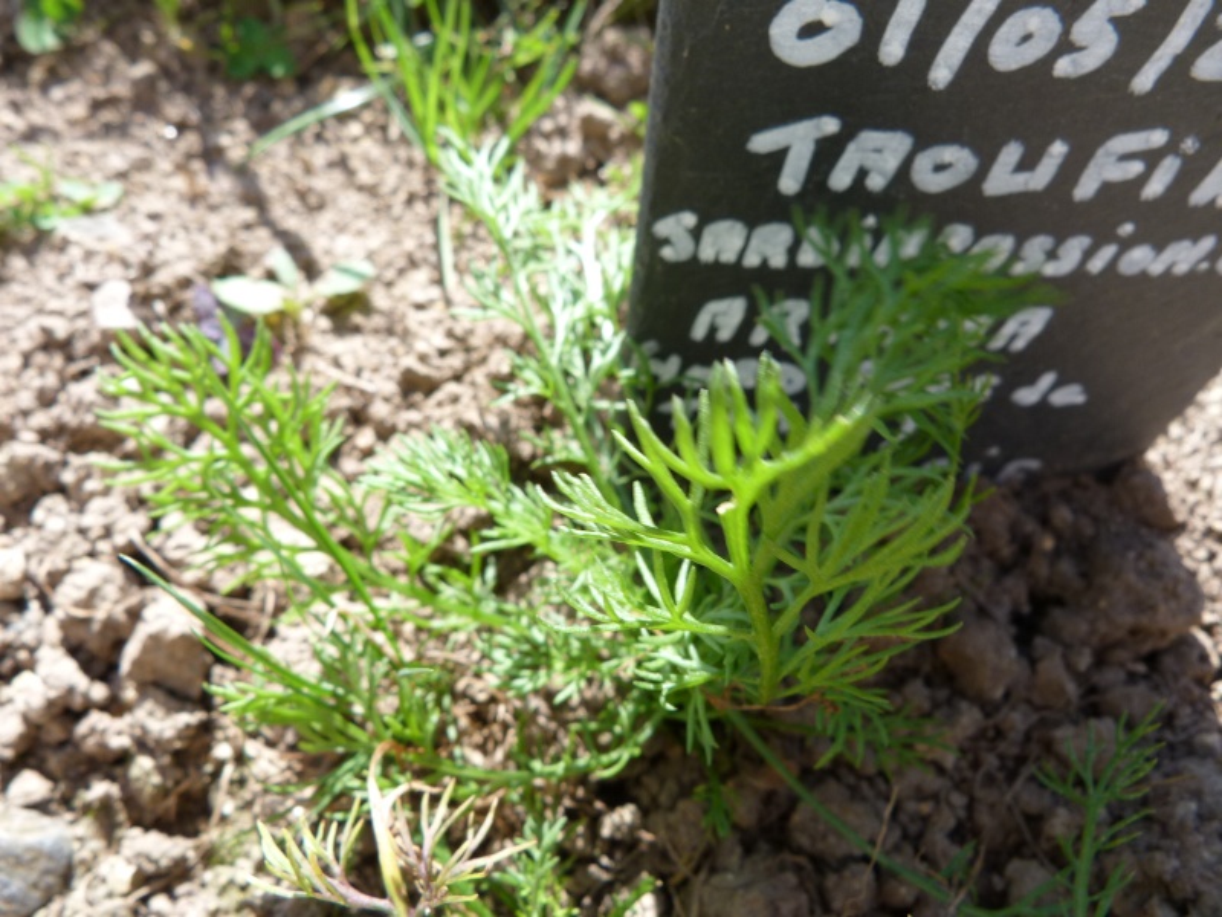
Question: Set the gripper width for the pebble near column 165, row 650: how wide is it in mm?
Answer: 16

Question: What is the depth value of the small weed near column 292, row 288 in mm?
Answer: 370

Question: What does the small weed near column 292, row 288 measure lengthwise in mm?
Answer: 36

Question: Could you estimate how far the pebble near column 165, row 650 is from the camera in mm?
Answer: 313

